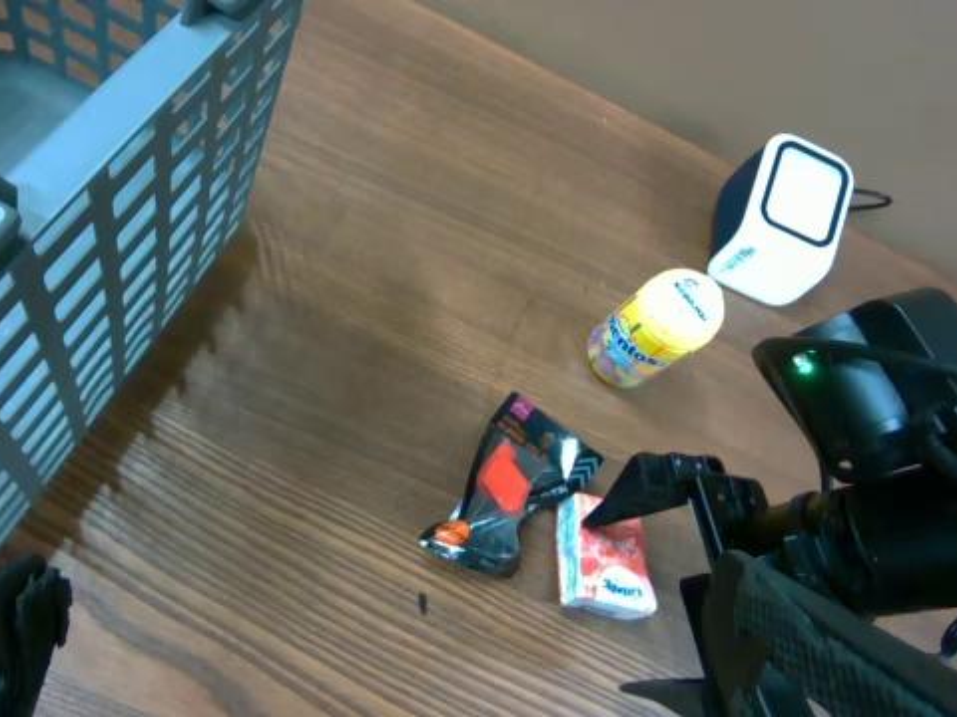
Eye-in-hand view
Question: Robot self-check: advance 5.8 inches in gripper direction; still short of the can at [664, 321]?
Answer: yes

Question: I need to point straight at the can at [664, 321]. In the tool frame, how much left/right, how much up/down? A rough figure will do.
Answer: right 8 inches, down 4 inches

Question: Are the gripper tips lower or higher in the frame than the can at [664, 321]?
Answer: lower

